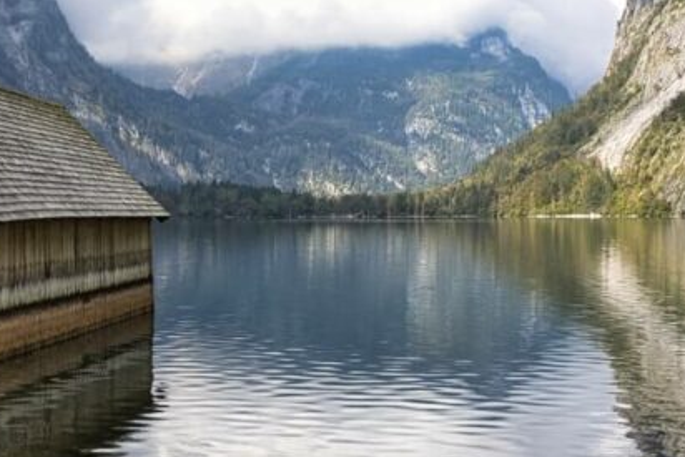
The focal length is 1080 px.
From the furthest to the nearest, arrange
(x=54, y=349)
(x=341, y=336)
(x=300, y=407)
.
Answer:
(x=341, y=336) > (x=54, y=349) > (x=300, y=407)

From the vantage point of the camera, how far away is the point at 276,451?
21872mm

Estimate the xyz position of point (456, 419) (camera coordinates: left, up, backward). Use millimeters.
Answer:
(-2612, -4461, -25669)

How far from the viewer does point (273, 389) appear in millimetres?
29540

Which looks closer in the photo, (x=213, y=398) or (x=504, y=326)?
(x=213, y=398)

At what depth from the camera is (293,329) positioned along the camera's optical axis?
43668 mm

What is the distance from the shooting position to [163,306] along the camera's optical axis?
2009 inches

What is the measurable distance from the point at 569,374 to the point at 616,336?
9.16m

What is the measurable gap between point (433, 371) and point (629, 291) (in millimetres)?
28710

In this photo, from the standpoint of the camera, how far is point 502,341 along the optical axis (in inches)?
1561

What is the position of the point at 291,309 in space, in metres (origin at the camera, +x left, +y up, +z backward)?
(2.46, -3.86, -51.35)

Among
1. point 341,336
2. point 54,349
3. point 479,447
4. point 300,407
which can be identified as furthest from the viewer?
point 341,336

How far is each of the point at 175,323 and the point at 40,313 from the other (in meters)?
12.6

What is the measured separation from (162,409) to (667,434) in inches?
450

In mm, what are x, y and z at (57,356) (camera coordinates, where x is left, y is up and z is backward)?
(8634, -3881, -32146)

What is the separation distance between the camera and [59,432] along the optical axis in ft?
73.8

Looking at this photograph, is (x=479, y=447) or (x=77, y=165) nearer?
(x=479, y=447)

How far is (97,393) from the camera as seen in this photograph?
27333 millimetres

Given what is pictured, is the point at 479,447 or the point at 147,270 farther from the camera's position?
the point at 147,270

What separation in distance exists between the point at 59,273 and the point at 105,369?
445cm

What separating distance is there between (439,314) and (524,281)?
1893cm

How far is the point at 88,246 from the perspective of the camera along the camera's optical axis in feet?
121

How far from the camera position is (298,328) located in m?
44.2
